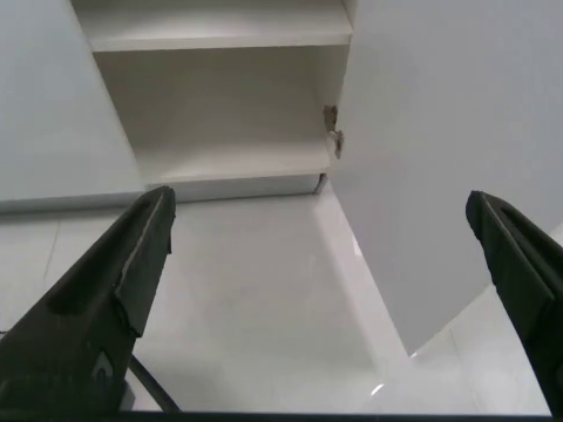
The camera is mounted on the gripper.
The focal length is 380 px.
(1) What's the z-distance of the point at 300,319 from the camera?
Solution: 704 mm.
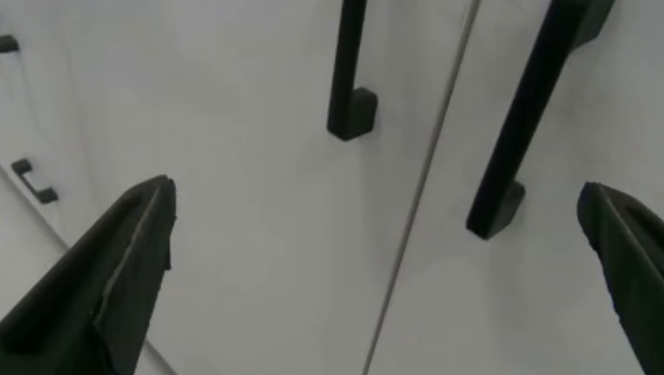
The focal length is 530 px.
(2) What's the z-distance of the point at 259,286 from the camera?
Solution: 400 mm.
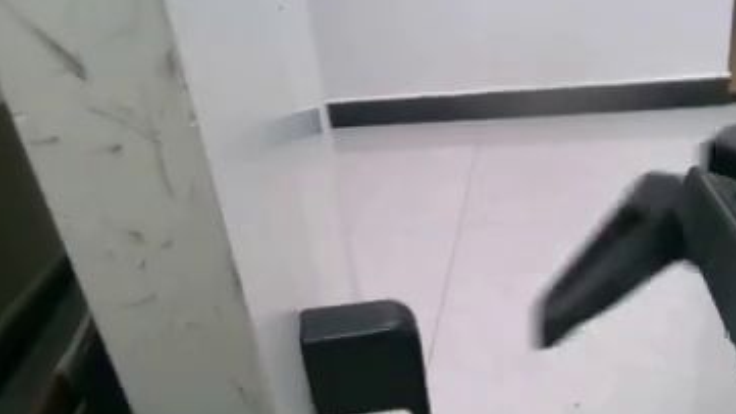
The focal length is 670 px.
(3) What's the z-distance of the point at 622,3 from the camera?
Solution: 1488 mm.
